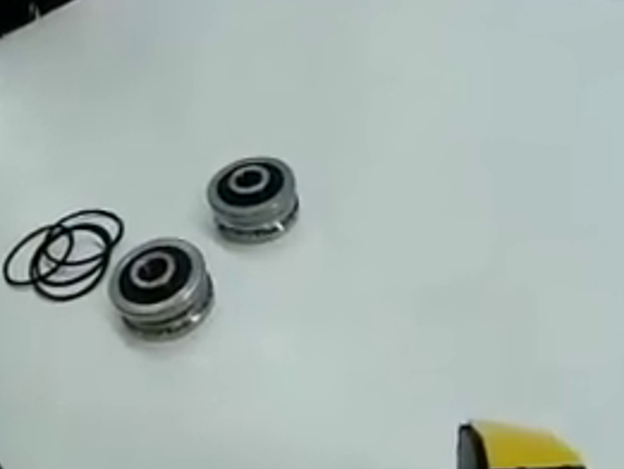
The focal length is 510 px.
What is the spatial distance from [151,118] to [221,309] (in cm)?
17.8

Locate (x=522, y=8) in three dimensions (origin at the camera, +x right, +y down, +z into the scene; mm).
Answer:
(194, -185, 385)

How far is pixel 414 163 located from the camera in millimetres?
257

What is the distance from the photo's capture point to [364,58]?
0.345 meters

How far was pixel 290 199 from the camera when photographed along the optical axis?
0.226 m

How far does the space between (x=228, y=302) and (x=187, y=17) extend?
0.365 metres

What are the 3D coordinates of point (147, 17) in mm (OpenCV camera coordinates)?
(-169, -233, 487)

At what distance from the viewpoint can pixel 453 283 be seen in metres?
0.202

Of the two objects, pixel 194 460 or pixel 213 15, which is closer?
pixel 194 460

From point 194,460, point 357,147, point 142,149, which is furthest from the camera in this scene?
point 142,149

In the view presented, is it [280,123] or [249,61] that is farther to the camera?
[249,61]

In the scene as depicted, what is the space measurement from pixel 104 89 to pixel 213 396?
29.3 cm

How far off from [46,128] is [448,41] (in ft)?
1.025

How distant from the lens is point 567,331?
6.97 inches

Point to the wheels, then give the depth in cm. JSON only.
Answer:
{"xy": [163, 285], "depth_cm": 19.2}

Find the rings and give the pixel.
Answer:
[65,250]

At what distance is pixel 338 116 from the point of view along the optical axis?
11.66 inches

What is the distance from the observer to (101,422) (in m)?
0.170

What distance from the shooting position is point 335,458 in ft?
0.513
